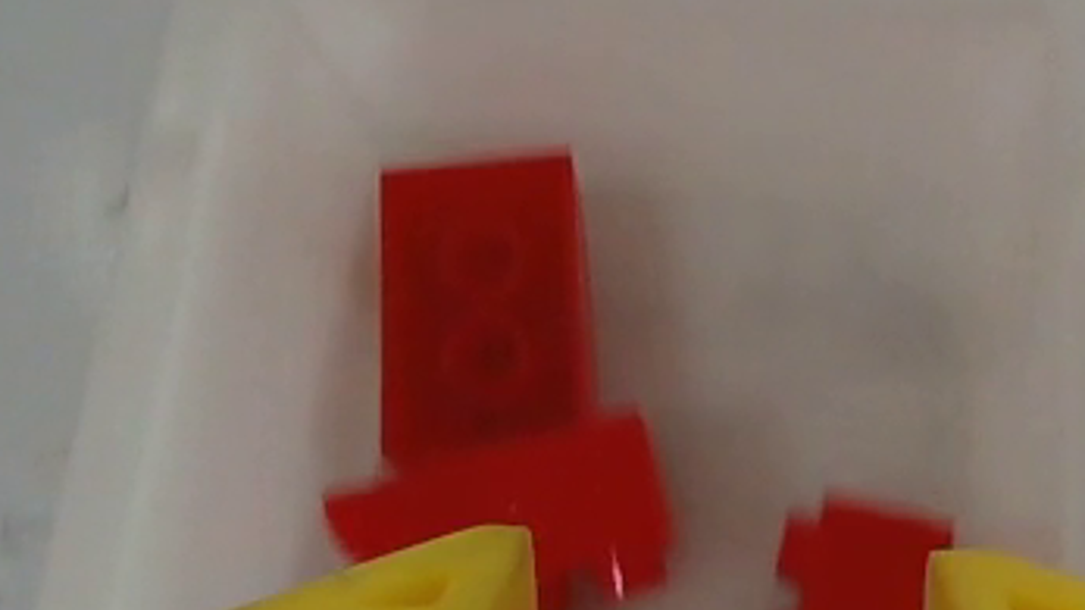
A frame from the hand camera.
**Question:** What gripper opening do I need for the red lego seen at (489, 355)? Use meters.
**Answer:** 0.033 m

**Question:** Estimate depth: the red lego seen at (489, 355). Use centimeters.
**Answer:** 19.1 cm

